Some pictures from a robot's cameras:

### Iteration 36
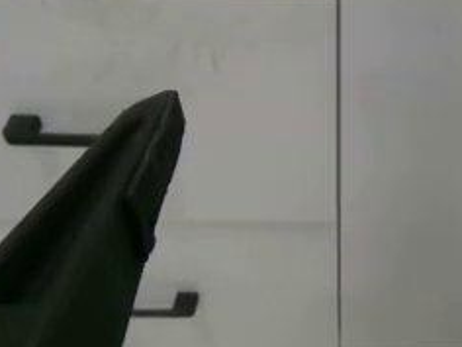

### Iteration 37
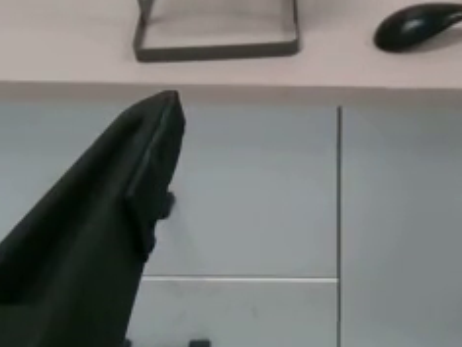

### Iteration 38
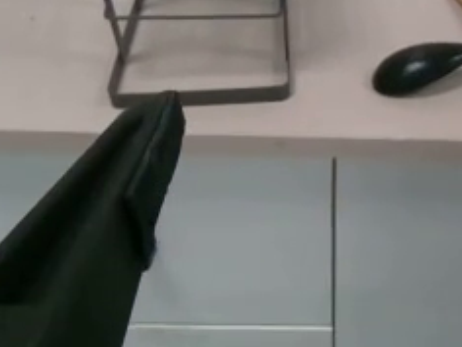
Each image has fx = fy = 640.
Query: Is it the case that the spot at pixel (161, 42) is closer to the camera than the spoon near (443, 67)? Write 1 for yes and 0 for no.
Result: 0
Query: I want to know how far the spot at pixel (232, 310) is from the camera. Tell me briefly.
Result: Close to 22.0 inches.
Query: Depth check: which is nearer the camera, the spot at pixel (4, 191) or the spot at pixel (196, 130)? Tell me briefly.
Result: The spot at pixel (196, 130) is closer to the camera.
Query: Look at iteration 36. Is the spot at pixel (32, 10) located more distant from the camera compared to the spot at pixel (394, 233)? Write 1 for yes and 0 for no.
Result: 0
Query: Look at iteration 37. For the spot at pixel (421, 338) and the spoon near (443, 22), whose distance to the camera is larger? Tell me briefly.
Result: The spot at pixel (421, 338) is further.
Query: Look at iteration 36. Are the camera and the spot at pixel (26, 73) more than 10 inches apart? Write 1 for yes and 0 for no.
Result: 1
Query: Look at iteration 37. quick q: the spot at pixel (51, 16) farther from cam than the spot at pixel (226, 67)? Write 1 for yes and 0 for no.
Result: 1
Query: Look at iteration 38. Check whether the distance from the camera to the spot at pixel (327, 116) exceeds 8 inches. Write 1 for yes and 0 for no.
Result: 1
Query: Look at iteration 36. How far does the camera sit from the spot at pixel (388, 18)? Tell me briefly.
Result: About 16.0 inches.
